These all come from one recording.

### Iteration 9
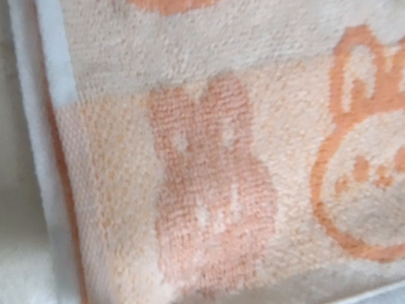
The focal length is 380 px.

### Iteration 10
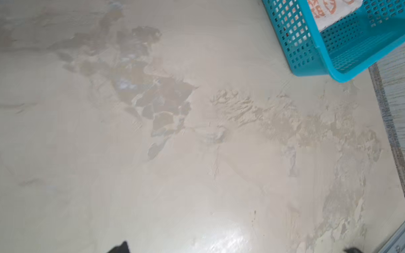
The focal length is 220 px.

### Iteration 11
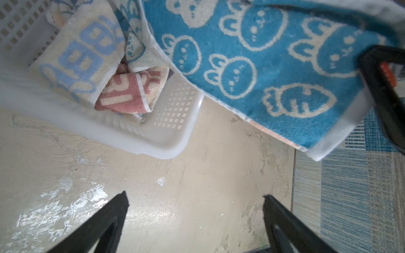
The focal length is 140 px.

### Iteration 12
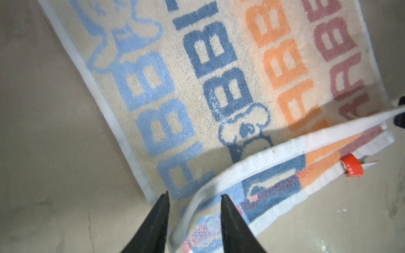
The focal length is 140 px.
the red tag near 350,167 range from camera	0.147 meters.
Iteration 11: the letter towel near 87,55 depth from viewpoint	0.179 meters.
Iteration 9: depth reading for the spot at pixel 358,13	0.118 meters.
